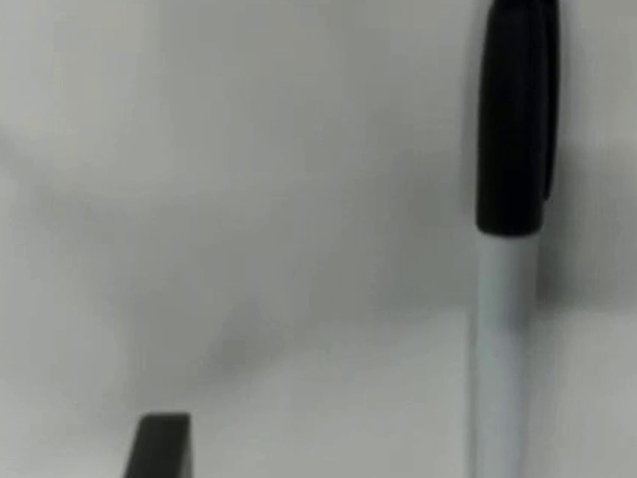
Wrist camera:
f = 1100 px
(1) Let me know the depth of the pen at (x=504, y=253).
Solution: The z-distance from the camera to the pen at (x=504, y=253) is 23.3 centimetres.
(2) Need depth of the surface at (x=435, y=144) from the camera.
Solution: As far as I can tell, the surface at (x=435, y=144) is 23.4 centimetres from the camera.
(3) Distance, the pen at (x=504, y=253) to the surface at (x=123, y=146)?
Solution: The direct distance between the pen at (x=504, y=253) and the surface at (x=123, y=146) works out to 8.4 centimetres.
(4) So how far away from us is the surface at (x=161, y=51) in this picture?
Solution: The surface at (x=161, y=51) lies at roughly 23.0 centimetres from the camera.
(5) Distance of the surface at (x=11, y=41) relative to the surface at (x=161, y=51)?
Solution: The real-world distance between the surface at (x=161, y=51) and the surface at (x=11, y=41) is approximately 3.1 centimetres.
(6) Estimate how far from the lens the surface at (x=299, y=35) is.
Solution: The depth at the surface at (x=299, y=35) is 22.7 centimetres.
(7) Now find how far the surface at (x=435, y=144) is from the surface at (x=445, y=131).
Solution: As the crow flies, the surface at (x=445, y=131) to the surface at (x=435, y=144) is 0.4 centimetres.
